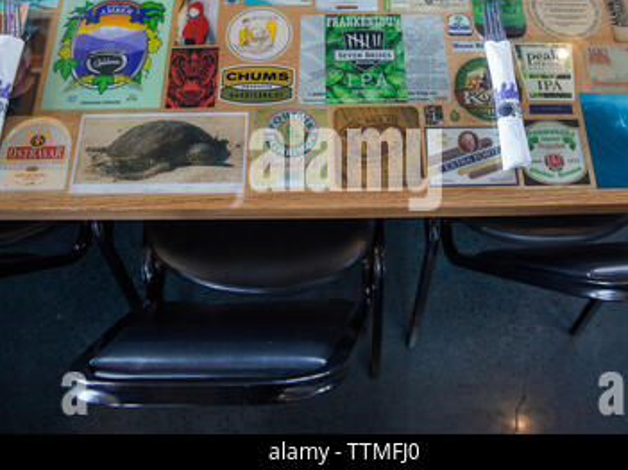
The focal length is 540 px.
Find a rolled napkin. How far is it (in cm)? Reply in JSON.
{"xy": [505, 92], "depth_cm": 59.6}
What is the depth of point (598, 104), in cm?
61.9
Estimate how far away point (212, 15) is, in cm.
64.9
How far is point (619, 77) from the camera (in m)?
0.63
